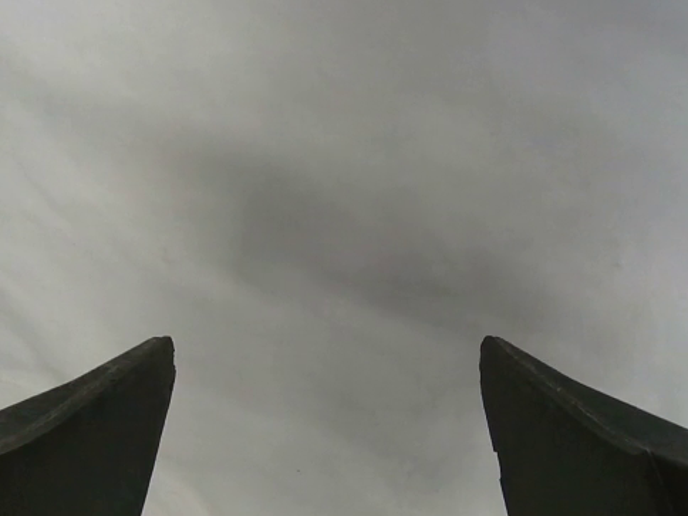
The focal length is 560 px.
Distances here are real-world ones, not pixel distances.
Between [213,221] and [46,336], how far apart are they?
0.094m

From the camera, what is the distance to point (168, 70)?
0.510 feet

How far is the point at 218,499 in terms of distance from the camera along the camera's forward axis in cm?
22.8

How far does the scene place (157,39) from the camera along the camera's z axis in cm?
15.2

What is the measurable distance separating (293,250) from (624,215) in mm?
91

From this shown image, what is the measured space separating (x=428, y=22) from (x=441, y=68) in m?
0.011

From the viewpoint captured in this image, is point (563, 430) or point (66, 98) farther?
point (66, 98)

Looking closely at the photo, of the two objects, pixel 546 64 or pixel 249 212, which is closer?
pixel 546 64

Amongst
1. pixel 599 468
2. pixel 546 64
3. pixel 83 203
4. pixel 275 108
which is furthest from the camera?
pixel 83 203

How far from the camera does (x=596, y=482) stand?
3.26 inches

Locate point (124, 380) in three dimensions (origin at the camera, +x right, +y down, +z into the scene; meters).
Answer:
(-0.045, 0.025, 0.111)

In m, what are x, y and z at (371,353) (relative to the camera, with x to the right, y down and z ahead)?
(0.009, 0.031, 0.178)

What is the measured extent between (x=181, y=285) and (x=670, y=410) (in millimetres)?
155

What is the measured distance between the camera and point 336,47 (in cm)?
14.2

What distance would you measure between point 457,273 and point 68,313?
14.2 centimetres

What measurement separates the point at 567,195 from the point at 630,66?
32 millimetres

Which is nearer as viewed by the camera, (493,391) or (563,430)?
(563,430)

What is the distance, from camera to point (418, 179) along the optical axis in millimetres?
152

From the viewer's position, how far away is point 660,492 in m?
0.067

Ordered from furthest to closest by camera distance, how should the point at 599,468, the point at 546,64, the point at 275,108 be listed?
the point at 275,108 → the point at 546,64 → the point at 599,468

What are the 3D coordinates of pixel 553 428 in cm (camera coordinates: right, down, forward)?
(3.7, 3.0, 9.9)

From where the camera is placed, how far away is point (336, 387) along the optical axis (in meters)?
0.188

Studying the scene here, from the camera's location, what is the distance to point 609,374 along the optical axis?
16.1 centimetres
